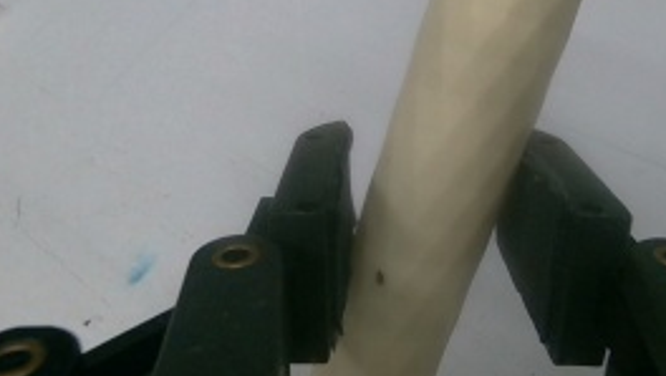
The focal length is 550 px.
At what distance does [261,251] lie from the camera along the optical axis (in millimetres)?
73

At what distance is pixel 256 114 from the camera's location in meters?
0.219

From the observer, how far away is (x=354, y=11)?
234mm

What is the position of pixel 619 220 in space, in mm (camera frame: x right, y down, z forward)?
(37, 4, 68)

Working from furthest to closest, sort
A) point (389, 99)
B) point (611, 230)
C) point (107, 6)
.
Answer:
point (107, 6), point (389, 99), point (611, 230)

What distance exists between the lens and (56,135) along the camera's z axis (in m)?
0.235

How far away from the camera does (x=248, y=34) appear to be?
0.789ft

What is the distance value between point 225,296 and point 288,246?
0.047 ft

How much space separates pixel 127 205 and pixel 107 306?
0.123 feet

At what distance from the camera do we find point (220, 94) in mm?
227

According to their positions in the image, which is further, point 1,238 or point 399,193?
point 1,238

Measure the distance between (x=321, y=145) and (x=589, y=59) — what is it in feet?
0.489

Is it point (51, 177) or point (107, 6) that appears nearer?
point (51, 177)

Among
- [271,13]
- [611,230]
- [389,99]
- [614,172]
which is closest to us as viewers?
[611,230]

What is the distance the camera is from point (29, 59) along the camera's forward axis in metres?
0.261

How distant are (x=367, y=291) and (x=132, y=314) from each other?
124 mm

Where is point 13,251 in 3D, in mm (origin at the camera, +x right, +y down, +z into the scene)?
(-116, 23, 212)

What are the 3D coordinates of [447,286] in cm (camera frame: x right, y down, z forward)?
(1.9, 1.6, 8.9)

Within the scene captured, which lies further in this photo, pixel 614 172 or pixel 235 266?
pixel 614 172

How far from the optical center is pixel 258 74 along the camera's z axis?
0.229 metres

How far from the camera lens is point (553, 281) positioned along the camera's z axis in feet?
0.243

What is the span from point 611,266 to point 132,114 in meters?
0.205

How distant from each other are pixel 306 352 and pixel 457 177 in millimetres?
34
